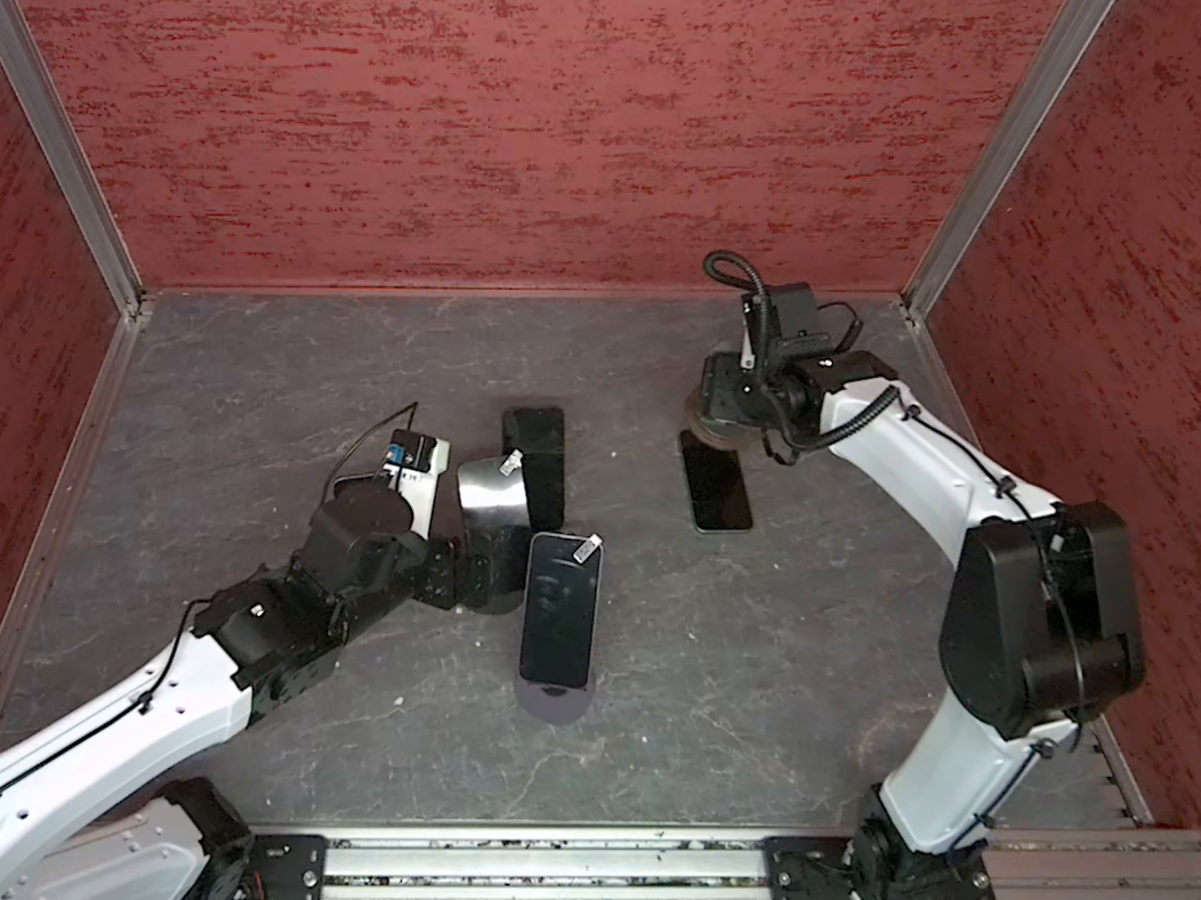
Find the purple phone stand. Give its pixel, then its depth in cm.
(556, 703), 86.0 cm
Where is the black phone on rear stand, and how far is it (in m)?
(541, 434), 0.938 m
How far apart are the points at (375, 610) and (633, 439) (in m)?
0.530
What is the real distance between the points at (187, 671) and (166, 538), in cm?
48.7
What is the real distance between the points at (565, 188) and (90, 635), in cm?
78.9
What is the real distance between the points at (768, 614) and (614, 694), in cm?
20.2
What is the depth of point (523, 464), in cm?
89.6
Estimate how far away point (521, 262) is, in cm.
122.2
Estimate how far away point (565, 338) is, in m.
1.190
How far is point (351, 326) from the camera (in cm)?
119.8
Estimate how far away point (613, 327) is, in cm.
119.9
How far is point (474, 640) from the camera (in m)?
0.904
